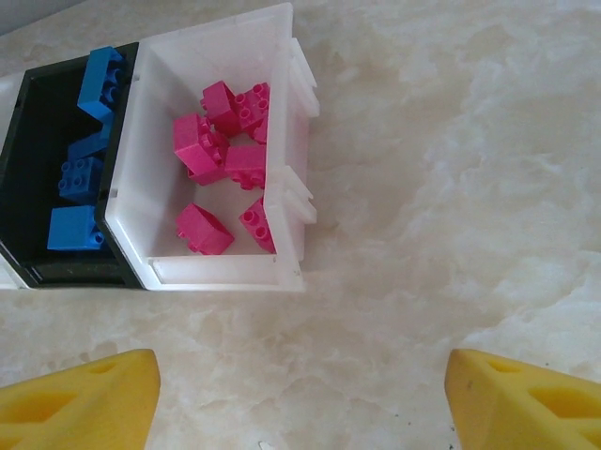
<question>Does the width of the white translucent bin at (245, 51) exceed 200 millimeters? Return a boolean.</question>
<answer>False</answer>
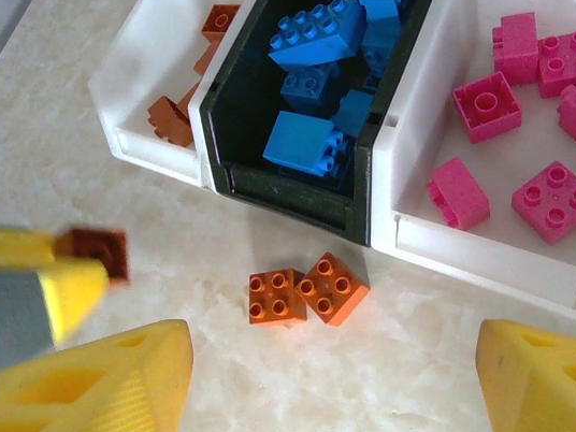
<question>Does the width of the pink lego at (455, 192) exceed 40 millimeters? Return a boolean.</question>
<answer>False</answer>
